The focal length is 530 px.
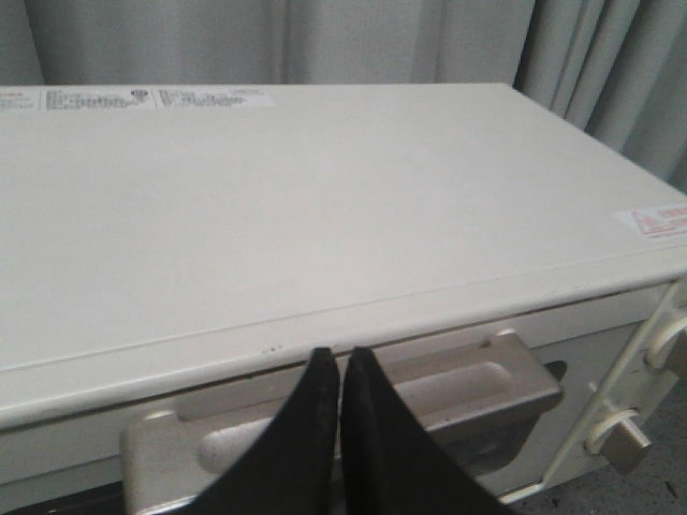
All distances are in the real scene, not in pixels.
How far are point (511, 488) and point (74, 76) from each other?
38.6cm

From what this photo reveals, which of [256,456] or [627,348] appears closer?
[256,456]

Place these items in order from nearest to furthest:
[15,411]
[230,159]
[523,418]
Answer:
[15,411], [523,418], [230,159]

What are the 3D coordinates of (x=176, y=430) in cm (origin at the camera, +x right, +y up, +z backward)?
(-4.2, -4.9, -13.4)

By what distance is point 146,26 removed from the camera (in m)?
0.370

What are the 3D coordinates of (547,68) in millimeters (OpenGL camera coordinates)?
(189, 156, -494)

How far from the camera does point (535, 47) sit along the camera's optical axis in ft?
1.615

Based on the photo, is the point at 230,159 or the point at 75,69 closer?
the point at 230,159

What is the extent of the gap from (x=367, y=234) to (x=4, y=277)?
11.4cm

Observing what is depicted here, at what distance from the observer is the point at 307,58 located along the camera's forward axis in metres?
0.410

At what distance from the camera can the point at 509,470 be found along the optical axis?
286mm

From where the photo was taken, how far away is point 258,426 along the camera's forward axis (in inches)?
5.44

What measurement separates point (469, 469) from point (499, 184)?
0.145 meters

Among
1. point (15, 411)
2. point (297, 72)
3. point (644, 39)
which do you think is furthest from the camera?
point (644, 39)

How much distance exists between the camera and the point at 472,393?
160mm

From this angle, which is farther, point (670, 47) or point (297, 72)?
point (670, 47)

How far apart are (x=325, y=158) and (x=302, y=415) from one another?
0.564 ft

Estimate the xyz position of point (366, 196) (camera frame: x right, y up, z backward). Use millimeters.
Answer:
(9, 16, -218)

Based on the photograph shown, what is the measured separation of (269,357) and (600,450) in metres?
0.236

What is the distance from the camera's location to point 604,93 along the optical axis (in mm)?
605

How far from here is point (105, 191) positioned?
19.5 centimetres

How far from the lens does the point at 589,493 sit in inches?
13.58

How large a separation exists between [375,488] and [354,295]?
0.329ft
